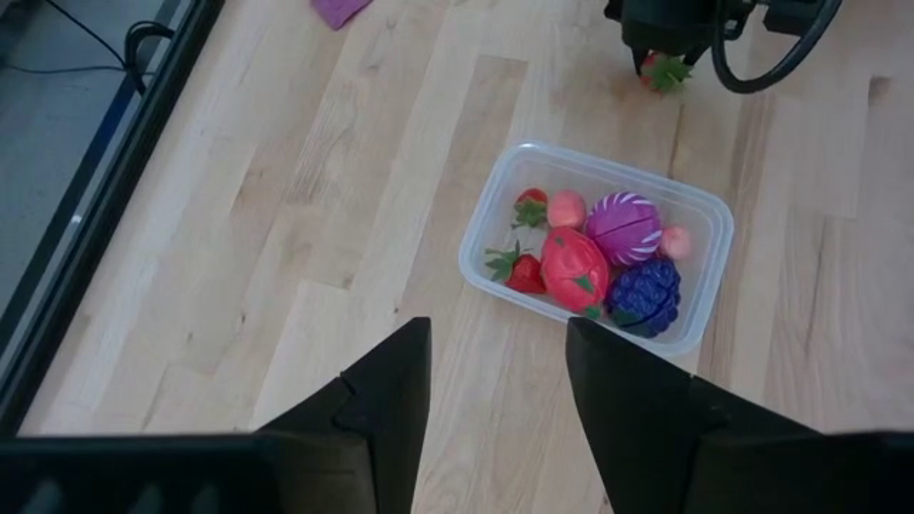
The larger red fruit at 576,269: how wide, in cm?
5 centimeters
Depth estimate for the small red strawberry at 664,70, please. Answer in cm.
39 centimeters
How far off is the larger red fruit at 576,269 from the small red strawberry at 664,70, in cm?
20 centimeters
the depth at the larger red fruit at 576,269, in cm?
32 centimeters
